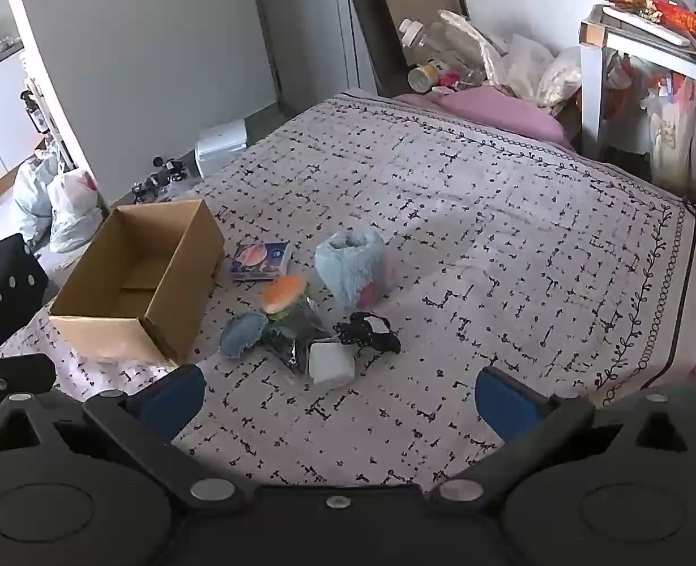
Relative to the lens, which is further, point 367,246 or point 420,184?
point 420,184

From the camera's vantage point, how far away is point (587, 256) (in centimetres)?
45.6

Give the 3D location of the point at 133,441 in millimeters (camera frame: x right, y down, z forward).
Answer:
(-39, 29, 66)

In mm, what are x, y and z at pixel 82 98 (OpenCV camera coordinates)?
(-909, -623, 1141)

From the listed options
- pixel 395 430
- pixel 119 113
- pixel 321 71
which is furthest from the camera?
pixel 321 71

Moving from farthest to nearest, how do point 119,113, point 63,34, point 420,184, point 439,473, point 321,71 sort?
1. point 321,71
2. point 119,113
3. point 63,34
4. point 420,184
5. point 439,473

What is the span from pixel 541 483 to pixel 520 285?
1.385ft

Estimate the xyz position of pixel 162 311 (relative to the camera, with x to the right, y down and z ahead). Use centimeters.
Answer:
(-18.9, 3.1, 40.3)

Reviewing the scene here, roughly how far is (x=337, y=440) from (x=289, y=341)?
0.109 meters

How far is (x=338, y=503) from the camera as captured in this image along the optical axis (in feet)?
0.184

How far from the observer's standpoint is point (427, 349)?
41.3 centimetres

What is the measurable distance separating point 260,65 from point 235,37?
7.53 inches

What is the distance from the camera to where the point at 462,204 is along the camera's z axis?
55.7 cm

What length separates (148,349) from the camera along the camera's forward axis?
40.5 centimetres

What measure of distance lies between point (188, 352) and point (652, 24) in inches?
32.27

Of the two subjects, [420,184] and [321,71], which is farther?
[321,71]

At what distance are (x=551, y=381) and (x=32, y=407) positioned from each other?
15.51 inches

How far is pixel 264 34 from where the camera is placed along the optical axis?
1.567 meters

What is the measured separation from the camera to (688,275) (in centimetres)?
41.6

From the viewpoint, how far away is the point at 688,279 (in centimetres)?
41.3

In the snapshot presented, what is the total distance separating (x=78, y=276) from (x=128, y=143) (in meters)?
1.151

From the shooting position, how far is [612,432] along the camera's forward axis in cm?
6.9

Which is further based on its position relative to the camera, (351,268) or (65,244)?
(65,244)
